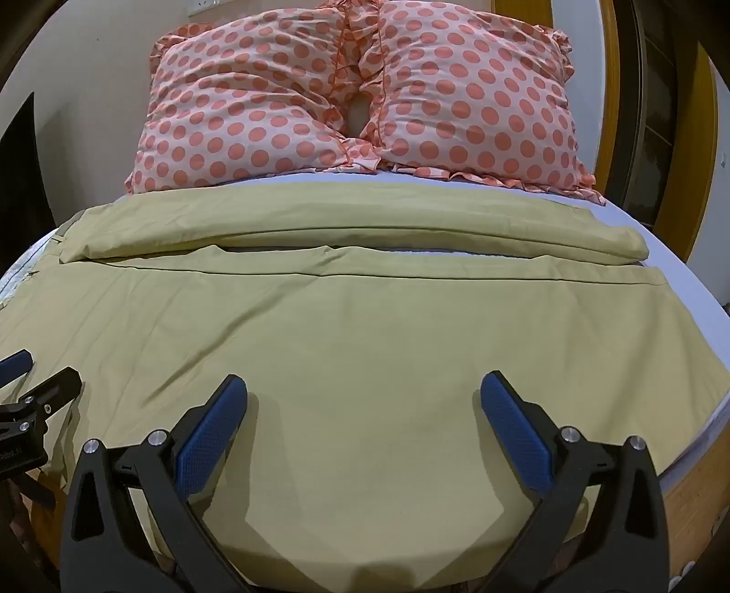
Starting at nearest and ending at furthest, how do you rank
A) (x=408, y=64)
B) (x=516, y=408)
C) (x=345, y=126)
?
(x=516, y=408) < (x=408, y=64) < (x=345, y=126)

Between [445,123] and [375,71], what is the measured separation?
0.632ft

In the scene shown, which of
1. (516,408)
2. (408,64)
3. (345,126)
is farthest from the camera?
(345,126)

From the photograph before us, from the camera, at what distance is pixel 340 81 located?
40.8 centimetres

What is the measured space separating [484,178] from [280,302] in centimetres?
35.8

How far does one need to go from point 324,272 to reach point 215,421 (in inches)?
4.75

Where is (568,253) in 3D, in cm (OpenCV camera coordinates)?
(18.1, -4.0, 20.0)

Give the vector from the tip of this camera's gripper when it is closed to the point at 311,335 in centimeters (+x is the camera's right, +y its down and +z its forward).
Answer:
(-2.9, -1.8, 1.7)

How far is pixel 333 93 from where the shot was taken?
0.423 meters

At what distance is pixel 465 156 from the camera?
35.0 centimetres

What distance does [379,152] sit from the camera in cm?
38.4

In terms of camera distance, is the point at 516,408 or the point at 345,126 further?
the point at 345,126

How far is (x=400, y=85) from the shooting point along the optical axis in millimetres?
339

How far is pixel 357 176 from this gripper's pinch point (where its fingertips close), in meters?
0.323

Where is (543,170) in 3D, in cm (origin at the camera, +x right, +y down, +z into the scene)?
(28.2, -20.2, 34.5)

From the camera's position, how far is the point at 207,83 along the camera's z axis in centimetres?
33.3

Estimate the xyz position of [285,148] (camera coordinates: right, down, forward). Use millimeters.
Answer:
(-120, -229, 374)

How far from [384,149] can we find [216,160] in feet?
0.873

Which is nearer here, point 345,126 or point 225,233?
point 225,233

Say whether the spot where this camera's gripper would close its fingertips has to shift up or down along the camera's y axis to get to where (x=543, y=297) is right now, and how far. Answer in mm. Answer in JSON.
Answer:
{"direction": "up", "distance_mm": 38}

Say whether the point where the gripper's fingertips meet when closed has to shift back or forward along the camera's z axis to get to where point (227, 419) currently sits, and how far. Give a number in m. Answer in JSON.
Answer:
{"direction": "back", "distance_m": 0.037}

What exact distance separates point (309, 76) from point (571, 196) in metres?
0.508

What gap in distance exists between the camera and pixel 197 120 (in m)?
0.347

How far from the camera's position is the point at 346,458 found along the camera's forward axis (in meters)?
0.099

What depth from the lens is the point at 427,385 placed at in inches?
4.86

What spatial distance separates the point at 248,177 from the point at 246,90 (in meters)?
0.173

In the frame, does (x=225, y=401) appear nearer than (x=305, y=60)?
Yes
